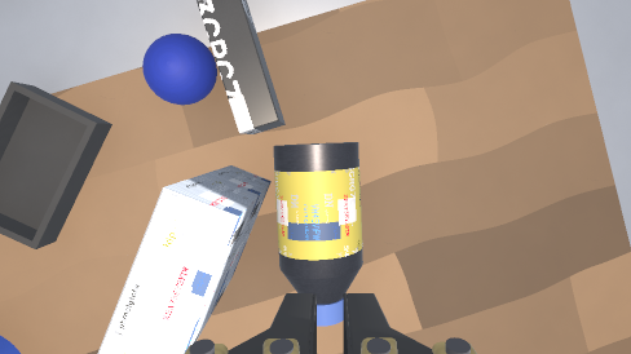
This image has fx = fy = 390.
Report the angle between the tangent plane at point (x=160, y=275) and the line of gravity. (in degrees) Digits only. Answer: 90
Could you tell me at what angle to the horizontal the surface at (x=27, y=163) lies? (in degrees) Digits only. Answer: 0
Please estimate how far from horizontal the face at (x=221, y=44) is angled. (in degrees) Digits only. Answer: 0
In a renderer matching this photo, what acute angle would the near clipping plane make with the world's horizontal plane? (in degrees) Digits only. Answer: 6
